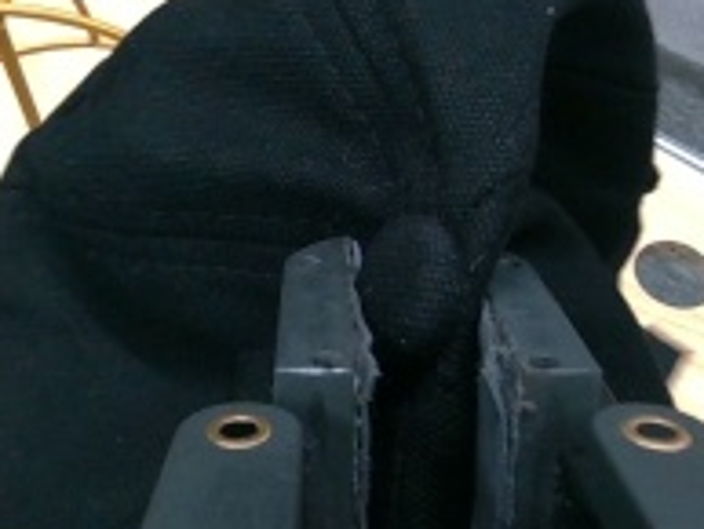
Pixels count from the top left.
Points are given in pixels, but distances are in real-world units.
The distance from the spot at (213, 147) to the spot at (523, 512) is 6.5 cm.
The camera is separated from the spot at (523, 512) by 8.2 cm.
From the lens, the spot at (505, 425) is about 8.3 cm away.
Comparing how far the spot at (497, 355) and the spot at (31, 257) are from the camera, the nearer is the spot at (497, 355).
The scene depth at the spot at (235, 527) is 6.1 cm.
